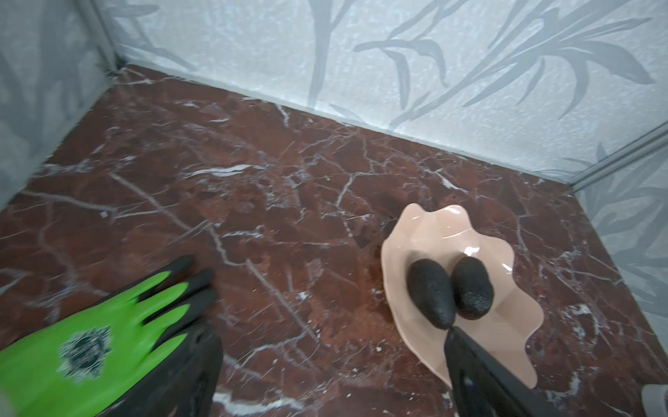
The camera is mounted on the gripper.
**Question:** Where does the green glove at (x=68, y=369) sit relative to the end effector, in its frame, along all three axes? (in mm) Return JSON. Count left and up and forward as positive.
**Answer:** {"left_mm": 249, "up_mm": -140, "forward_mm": 75}

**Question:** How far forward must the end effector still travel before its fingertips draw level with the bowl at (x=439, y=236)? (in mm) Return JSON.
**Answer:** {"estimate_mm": 281}

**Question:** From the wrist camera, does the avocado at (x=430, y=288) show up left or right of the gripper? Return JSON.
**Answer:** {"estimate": "right"}

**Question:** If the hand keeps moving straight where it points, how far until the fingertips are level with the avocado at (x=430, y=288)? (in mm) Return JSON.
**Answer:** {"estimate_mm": 182}

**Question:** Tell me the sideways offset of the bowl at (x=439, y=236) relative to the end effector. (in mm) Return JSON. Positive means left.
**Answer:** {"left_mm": -191}

